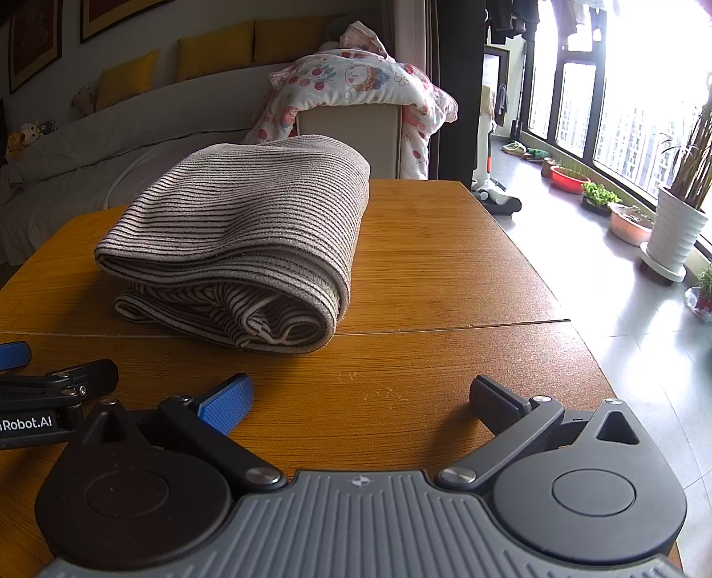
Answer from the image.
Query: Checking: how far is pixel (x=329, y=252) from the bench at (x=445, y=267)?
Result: roughly 11.7 centimeters
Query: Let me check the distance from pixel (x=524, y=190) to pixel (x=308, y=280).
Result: roughly 229.9 centimeters
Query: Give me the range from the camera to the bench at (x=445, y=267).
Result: roughly 24.1 centimeters
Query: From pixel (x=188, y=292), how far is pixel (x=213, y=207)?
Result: roughly 5.4 centimeters
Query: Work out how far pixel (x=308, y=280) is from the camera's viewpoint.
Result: roughly 14.7 centimeters
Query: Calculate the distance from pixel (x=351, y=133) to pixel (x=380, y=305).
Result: roughly 61.1 centimeters
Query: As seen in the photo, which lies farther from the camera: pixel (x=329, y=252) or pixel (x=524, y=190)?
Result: pixel (x=524, y=190)
